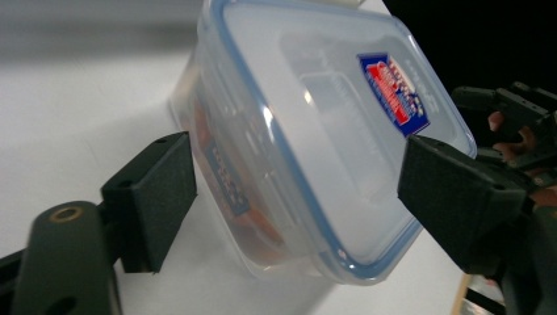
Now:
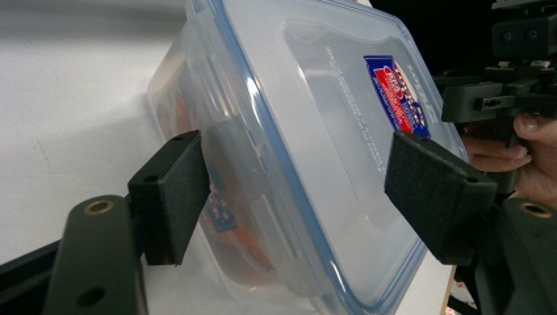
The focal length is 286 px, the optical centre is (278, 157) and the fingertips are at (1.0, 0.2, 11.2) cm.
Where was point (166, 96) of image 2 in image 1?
[186, 103]
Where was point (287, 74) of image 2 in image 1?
[284, 78]
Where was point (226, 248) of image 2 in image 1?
[243, 230]
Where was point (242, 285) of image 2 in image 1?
[260, 265]
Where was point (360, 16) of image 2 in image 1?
[354, 19]
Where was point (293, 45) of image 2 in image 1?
[288, 52]
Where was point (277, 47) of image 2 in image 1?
[274, 55]
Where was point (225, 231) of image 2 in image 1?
[241, 214]
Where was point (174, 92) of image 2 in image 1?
[192, 99]
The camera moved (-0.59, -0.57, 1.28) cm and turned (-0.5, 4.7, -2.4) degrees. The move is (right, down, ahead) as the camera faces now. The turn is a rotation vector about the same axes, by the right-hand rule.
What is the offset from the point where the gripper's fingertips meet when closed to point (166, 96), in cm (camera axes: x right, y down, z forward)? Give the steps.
Match in image 1: (186, 103)
Lens distortion: small
Corrected for the turn = (186, 103) rotated by (0.5, -4.7, 2.4) degrees = (162, 94)
Parallax in x = 162 - 166 = -4 px, too small to triangulate
Estimated depth ≈ 10.9 cm
Right of the camera = (x - centre x) · depth / focal length = (166 - 278) · 10.9 / 286 = -4.3 cm
Down from the camera = (y - centre y) · depth / focal length = (96 - 157) · 10.9 / 286 = -2.3 cm
From the fingertips = (right, down, depth) - fingertips = (-4.3, -2.3, 10.9) - (1.0, 0.2, 11.2) = (-5.3, -2.5, -0.3) cm
Would closing now pinch that exact spot? no
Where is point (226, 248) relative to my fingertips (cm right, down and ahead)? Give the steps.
Match in image 1: (243, 230)
Lens distortion: small
Corrected for the turn = (243, 230) rotated by (0.5, -4.7, 2.4) degrees = (216, 226)
Parallax in y = 226 - 248 = -22 px
Pixels from centre = 226 - 157 = 69 px
Depth = (focal length · move down - pixels from centre · move ahead) / parallax = (286 · (-0.57) - 69 · 1.28) / (-22) = (-163.02 - 88.32) / (-22) = -251.34 / (-22) = 11.4 cm
Right of the camera = (x - centre x) · depth / focal length = (226 - 278) · 11.4 / 286 = -2.1 cm
Down from the camera = (y - centre y) · depth / focal length = (248 - 157) · 11.4 / 286 = 3.6 cm
From the fingertips = (right, down, depth) - fingertips = (-2.1, 3.6, 11.4) - (1.0, 0.2, 11.2) = (-3.1, 3.4, 0.2) cm
Would closing now pinch that exact spot? no
